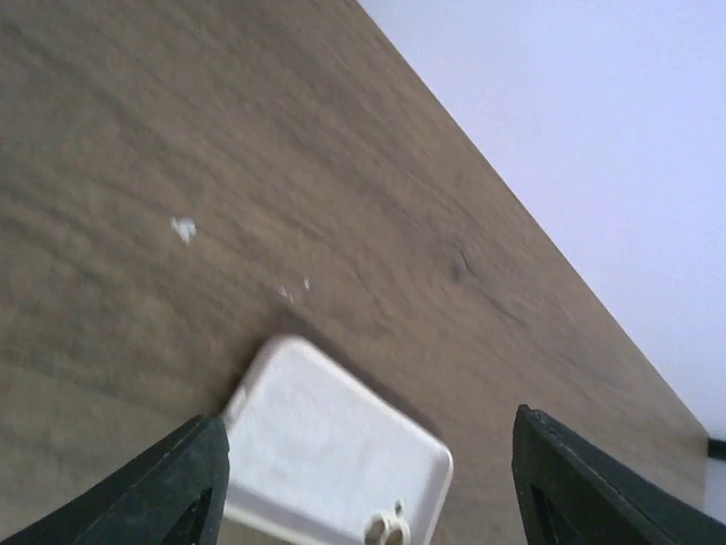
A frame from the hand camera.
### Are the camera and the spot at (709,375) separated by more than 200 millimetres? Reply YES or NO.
YES

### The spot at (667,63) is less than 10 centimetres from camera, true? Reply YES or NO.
NO

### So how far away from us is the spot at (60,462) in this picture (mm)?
Estimated at 150 millimetres.

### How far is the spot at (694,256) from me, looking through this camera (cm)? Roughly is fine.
Around 35 centimetres.

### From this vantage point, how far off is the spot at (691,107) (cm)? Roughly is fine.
The depth is 24 centimetres.

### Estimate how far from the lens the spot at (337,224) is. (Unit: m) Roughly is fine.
That's 0.23 metres.

